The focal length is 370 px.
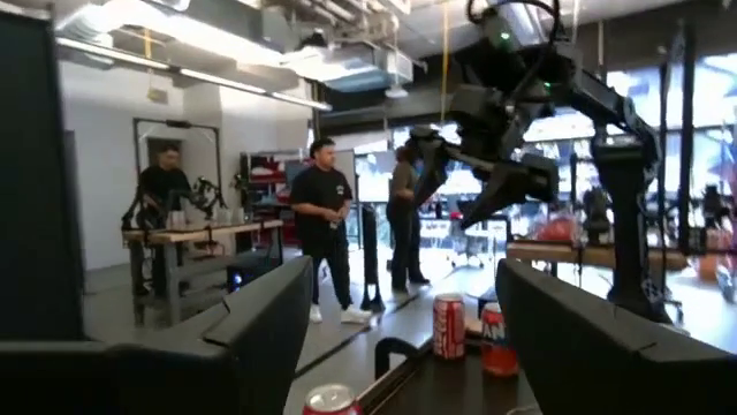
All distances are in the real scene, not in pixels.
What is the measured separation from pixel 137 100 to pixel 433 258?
14.538 feet

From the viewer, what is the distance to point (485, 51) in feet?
1.32

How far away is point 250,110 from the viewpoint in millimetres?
5401

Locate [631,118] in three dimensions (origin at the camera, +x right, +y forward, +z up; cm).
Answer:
(39.0, 55.6, 14.1)

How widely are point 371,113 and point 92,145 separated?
3.69 m

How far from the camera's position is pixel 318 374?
2.50 m

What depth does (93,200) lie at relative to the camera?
4589mm

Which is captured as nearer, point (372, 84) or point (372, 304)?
point (372, 304)

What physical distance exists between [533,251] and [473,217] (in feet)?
5.76

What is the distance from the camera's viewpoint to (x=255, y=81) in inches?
208.34

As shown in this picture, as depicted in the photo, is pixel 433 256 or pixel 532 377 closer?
pixel 532 377

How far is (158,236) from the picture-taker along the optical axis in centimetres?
297.8

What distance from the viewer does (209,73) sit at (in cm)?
498.1

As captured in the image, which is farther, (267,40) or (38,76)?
(267,40)

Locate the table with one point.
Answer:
[213,233]

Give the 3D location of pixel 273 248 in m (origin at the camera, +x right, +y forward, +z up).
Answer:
(-1.104, 4.171, -0.409)

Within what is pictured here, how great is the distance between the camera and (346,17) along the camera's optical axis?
3.99 metres

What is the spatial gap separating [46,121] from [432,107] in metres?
4.70
